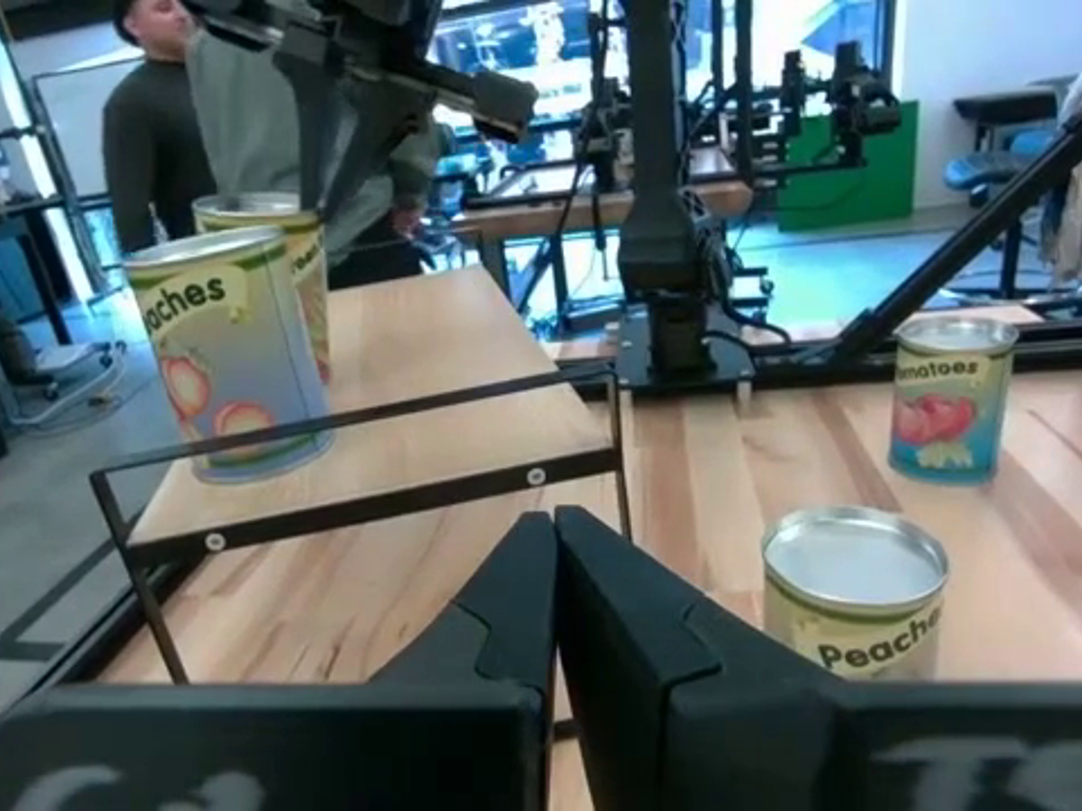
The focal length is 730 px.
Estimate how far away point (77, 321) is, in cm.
399.6
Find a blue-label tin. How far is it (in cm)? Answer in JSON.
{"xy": [956, 350], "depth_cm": 45.4}
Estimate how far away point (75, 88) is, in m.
4.05
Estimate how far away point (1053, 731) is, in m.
0.04
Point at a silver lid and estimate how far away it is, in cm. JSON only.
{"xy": [850, 555], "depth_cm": 29.4}
